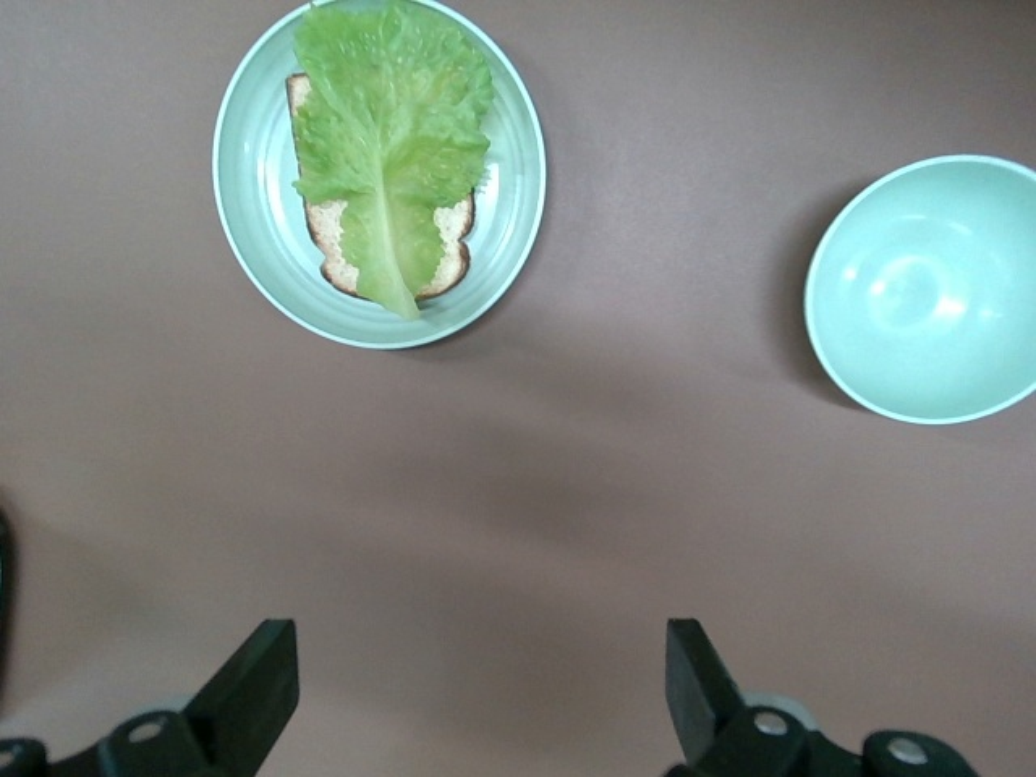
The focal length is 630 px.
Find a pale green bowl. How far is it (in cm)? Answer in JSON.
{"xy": [923, 274], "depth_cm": 35.0}
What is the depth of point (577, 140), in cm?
36.6
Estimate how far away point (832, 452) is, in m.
0.39
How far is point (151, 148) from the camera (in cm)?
39.4
